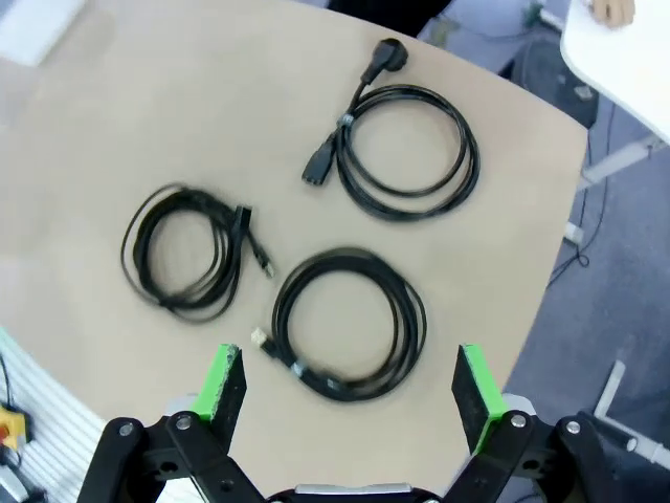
Are the camera and the plug coil at pixel <408, 152> less than 30 centimeters apart? Write 1 for yes and 0 for no.
0
Depth to point <268, 290>, please. Round it.
39 centimeters.
Of the two, point <646, 244> and point <161, 42>, which one is farther back?
Point <646, 244>.
Estimate the camera's range to point <52, 228>. Round it.
42 centimeters.
